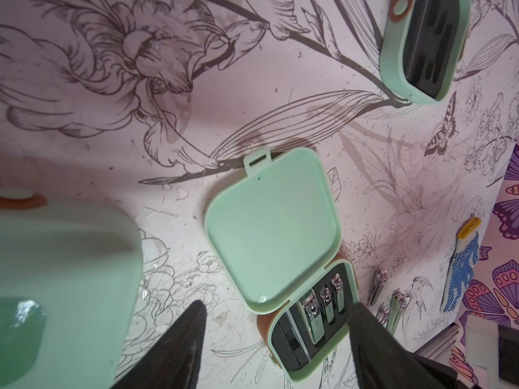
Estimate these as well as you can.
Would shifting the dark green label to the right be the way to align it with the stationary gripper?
yes
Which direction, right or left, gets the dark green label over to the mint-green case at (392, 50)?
right
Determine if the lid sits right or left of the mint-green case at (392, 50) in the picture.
left
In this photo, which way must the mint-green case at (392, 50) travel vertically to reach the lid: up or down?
down
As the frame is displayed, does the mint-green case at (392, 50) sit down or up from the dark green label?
up
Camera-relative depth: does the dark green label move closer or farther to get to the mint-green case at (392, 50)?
farther
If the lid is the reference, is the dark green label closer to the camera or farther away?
closer
